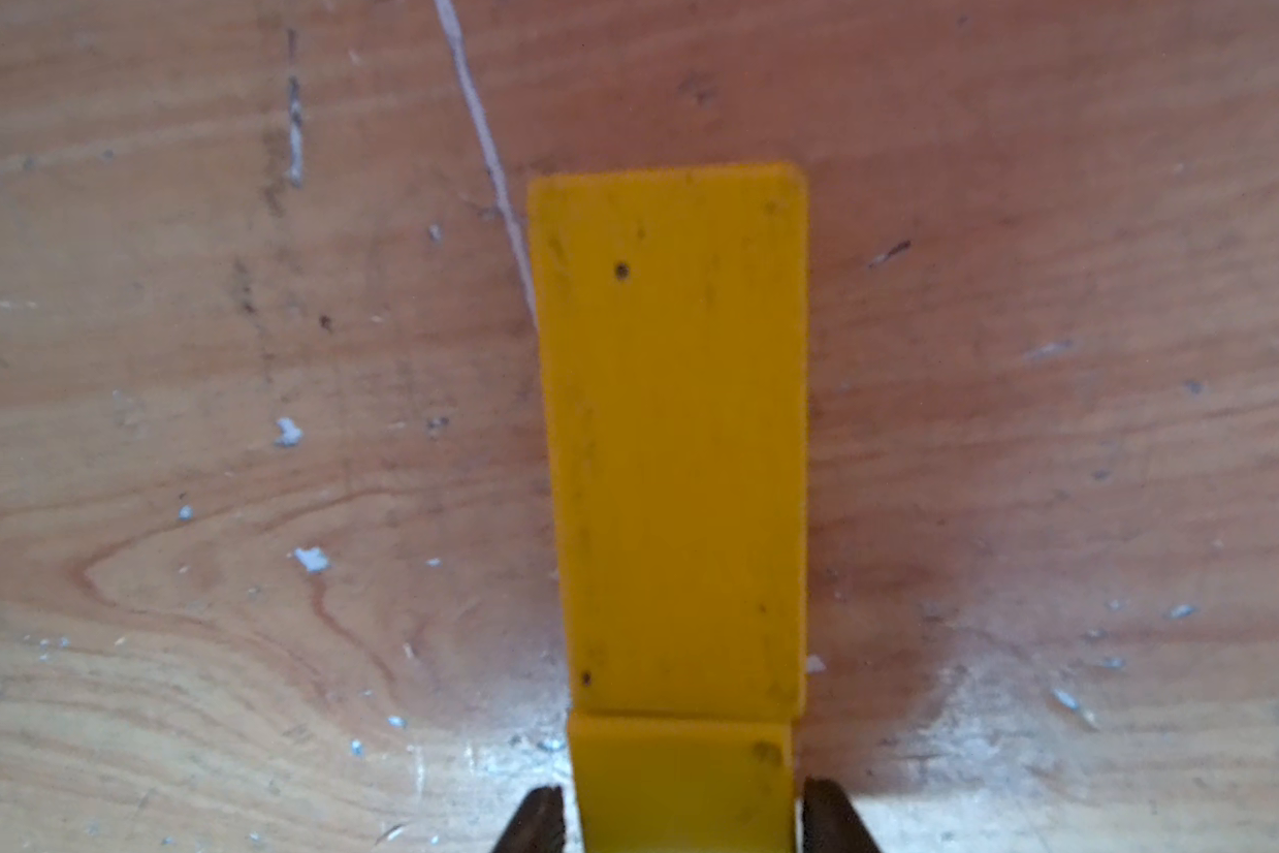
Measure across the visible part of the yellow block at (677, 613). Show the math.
Real size ≈ 2.7 cm
Opposite edges: (565, 613), (804, 613)
Apparent size = 804 - 565 = 239 px
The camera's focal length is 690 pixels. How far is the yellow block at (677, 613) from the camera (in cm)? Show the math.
Distance from the camera = focal length · real size / apparent size = 690 · 2.7 / 239 = 7.8 cm
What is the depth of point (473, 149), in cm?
8.7
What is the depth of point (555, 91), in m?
0.084
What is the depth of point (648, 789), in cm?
8.3
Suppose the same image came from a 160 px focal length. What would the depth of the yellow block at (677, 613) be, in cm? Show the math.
Distance from the camera = focal length · real size / apparent size = 160 · 2.7 / 239 = 1.8 cm
